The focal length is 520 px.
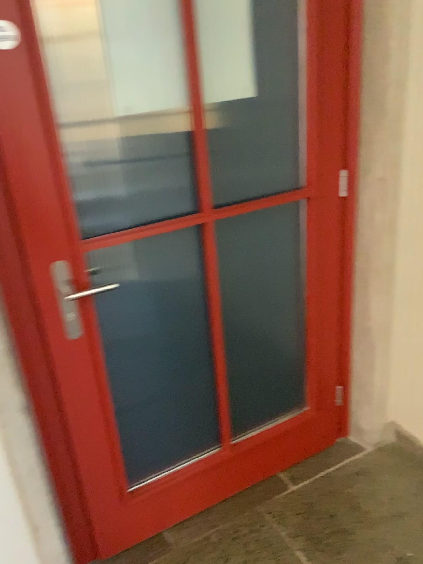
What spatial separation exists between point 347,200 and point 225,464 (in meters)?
1.04

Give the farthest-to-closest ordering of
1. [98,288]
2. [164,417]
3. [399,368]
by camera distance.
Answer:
[399,368] → [164,417] → [98,288]

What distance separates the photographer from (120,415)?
1625mm

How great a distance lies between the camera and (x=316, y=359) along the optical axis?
1.99 metres

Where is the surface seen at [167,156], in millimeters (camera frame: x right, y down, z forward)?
(-124, -351, 1444)

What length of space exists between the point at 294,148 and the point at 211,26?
45 cm

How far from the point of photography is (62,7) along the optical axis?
120cm

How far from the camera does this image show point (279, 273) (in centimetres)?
180

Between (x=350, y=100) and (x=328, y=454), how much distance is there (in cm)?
137

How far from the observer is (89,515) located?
5.48ft

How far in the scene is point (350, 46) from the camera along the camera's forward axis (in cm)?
157

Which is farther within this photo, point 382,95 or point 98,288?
point 382,95

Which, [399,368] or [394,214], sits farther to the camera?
[399,368]

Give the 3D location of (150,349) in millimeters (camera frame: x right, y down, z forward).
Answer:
(-192, 211, 1625)

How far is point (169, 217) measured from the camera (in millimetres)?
1479

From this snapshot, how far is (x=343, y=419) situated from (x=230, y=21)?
1.56 metres

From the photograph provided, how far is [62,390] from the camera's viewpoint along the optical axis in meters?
1.47

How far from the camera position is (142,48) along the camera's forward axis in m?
1.31

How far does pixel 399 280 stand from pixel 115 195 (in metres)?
1.12

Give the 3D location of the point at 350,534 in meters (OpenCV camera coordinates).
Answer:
(0.47, 0.86, 1.75)

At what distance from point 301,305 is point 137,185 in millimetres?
799

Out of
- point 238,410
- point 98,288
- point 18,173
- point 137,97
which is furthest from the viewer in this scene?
point 238,410

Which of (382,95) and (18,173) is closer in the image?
(18,173)
